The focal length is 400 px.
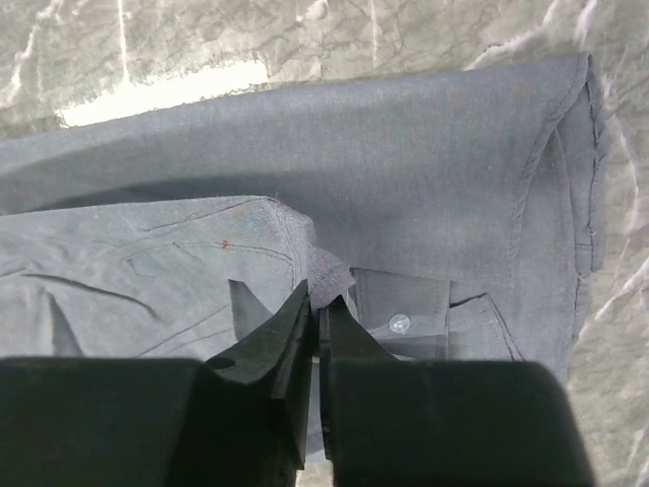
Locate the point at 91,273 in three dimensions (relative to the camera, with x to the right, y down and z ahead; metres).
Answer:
(-0.148, 0.020, 0.243)

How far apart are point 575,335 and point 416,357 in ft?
0.32

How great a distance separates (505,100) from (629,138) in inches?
2.71

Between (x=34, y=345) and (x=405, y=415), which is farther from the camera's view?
(x=34, y=345)

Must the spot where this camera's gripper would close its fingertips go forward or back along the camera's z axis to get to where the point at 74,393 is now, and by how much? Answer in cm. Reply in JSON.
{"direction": "back", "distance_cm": 11.7}

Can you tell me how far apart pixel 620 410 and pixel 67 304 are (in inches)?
14.36

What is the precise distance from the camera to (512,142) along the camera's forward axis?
0.634ft

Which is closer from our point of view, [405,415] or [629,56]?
[405,415]

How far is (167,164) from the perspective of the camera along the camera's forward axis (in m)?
0.21

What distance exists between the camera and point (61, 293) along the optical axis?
0.25 m

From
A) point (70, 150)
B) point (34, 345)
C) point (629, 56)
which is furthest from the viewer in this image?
point (34, 345)

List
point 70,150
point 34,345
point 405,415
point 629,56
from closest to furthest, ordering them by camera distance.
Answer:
point 405,415
point 629,56
point 70,150
point 34,345

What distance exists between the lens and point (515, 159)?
19.7cm

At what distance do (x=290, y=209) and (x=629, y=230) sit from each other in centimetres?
18.4

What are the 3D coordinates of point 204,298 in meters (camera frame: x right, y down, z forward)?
(-0.079, 0.035, 0.245)

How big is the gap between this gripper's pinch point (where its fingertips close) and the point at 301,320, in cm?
4.5

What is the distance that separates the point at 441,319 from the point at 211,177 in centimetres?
15.2

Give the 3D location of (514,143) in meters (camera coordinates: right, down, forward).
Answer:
(0.089, -0.048, 0.194)

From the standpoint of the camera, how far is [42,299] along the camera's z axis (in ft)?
0.83

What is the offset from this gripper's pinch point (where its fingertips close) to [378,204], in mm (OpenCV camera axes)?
(30, -38, 61)

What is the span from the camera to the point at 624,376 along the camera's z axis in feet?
0.81

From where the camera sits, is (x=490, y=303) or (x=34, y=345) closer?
(x=490, y=303)

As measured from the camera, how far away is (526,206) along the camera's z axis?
21.1cm

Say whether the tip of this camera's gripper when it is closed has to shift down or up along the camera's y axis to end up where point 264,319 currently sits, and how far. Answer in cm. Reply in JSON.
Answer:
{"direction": "down", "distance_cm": 3.0}

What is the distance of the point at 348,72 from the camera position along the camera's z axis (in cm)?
19.4

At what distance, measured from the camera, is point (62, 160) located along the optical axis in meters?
0.21

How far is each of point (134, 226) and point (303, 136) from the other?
0.11m
